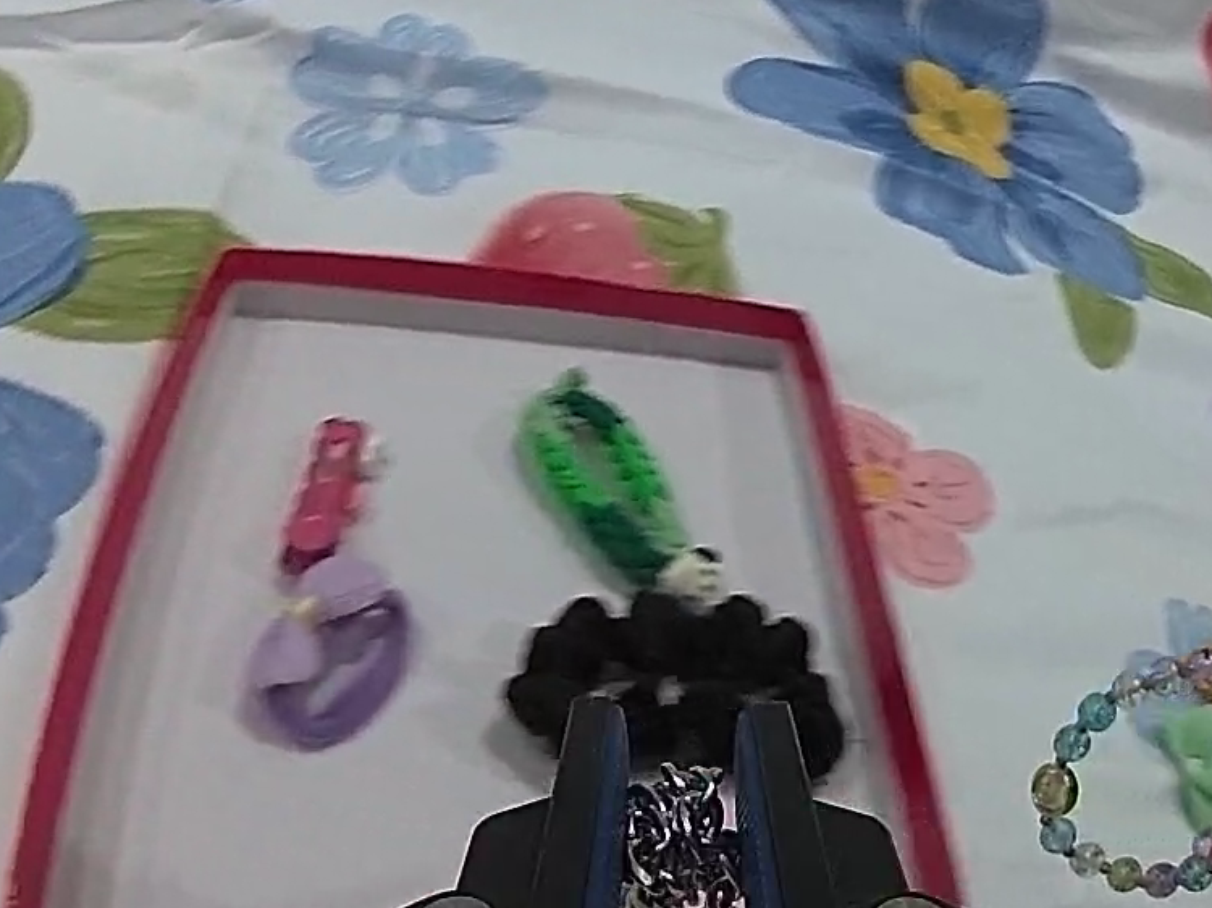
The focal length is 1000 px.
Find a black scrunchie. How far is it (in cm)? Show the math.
Pixel: (682, 672)
Endpoints: (524, 665), (829, 692)
Size in the image = √((829 − 524)² + (692 − 665)²) = 306 px
True size ≈ 8.2 cm
Distance from the camera = focal length × true size / size in the image = 1000 × 8.2 / 306 = 26.8 cm
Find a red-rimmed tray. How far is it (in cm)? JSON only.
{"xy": [197, 847], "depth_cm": 20.4}
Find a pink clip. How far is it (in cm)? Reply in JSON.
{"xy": [340, 454], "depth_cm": 28.8}
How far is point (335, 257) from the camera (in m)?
0.33
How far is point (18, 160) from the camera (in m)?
0.31
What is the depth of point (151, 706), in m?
0.22
